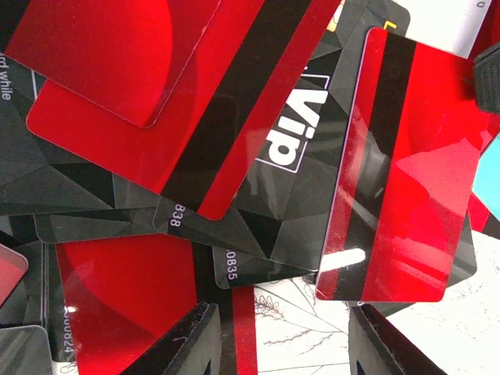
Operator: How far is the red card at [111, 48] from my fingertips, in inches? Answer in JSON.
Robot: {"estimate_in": 3.3}
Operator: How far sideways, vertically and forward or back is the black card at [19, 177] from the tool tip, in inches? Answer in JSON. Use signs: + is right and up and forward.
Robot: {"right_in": -2.6, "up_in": 1.5, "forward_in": 0.3}
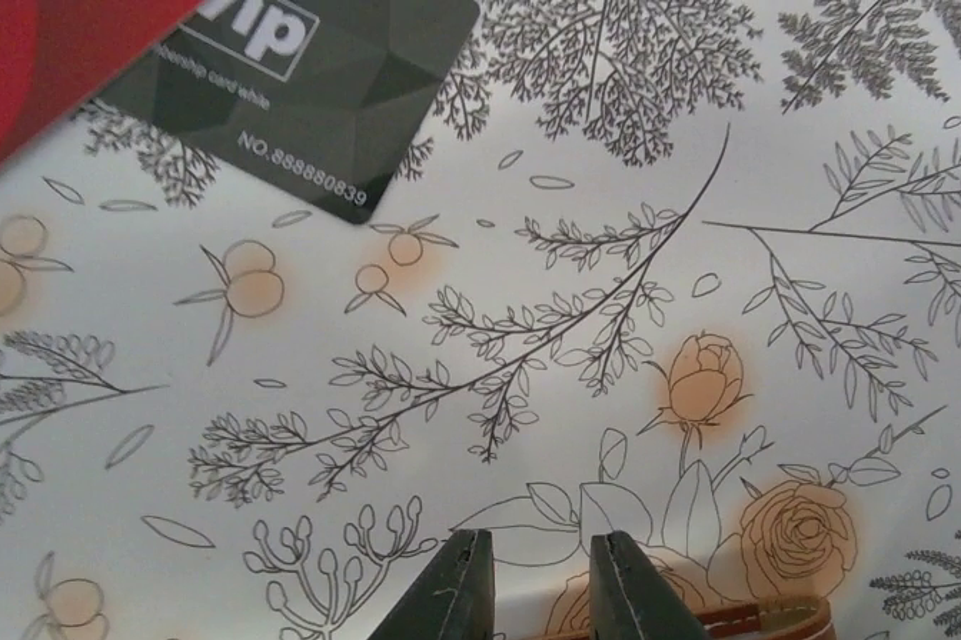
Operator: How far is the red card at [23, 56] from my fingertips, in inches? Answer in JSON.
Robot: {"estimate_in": 5.3}
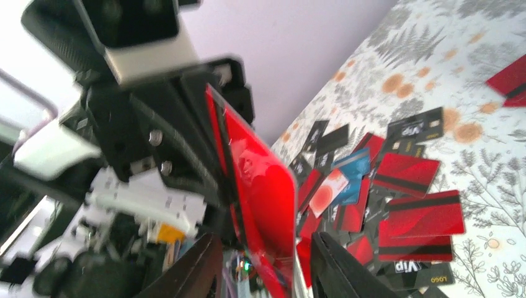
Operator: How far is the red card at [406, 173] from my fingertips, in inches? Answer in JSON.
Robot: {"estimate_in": 13.5}
